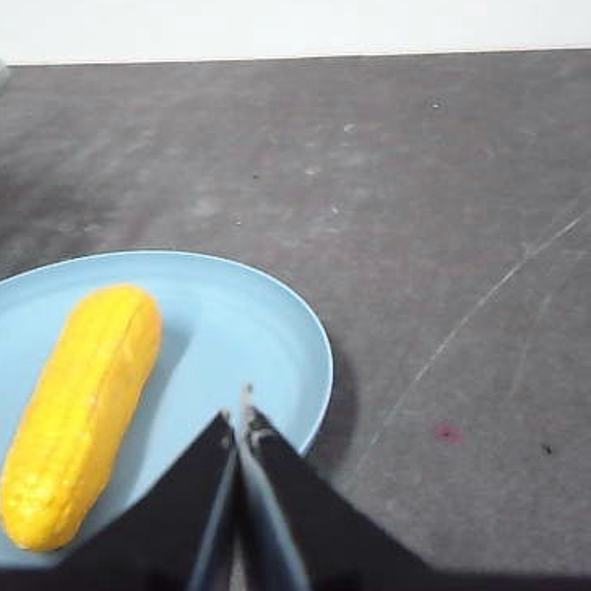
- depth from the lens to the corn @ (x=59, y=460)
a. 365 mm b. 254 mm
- b. 254 mm
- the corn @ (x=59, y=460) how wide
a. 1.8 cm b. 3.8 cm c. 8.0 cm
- b. 3.8 cm
